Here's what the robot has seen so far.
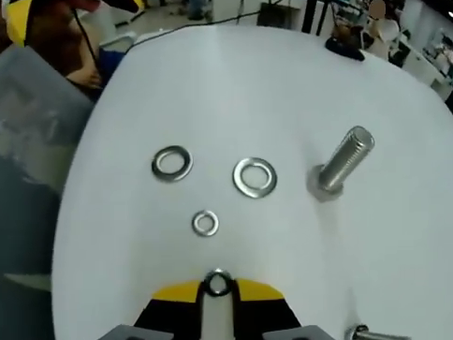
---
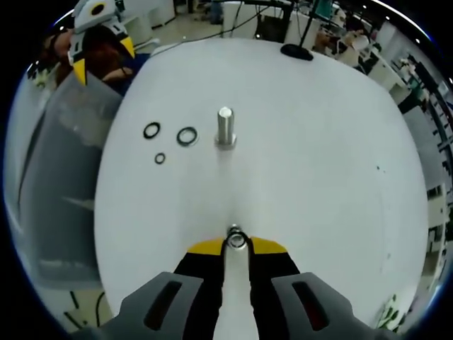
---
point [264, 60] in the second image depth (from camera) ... 12.1 inches
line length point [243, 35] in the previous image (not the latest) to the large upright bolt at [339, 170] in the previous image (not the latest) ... 13.7 inches
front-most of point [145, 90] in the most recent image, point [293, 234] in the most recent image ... point [293, 234] in the most recent image
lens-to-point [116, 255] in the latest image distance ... 6.2 inches
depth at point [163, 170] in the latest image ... 8.0 inches
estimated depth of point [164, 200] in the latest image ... 7.5 inches
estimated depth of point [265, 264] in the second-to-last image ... 4.8 inches
